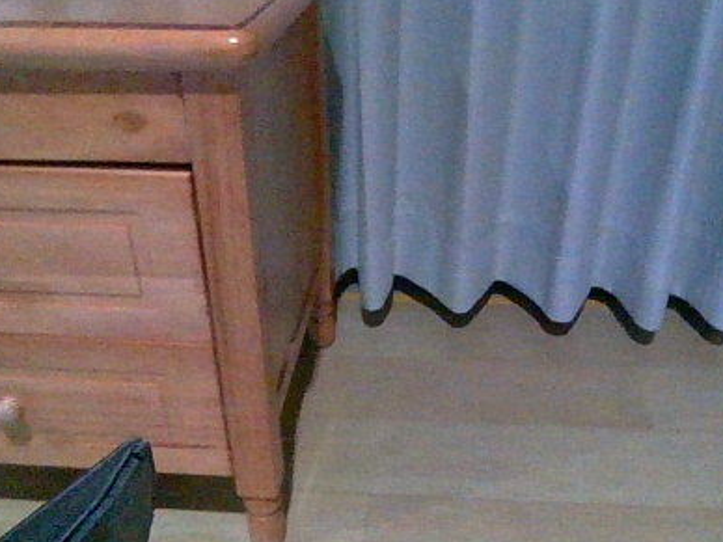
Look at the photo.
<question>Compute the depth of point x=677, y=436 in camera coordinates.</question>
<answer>87.2 centimeters</answer>
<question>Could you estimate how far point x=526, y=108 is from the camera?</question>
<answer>94.5 centimeters</answer>
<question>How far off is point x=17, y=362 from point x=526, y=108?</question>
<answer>65.5 centimeters</answer>
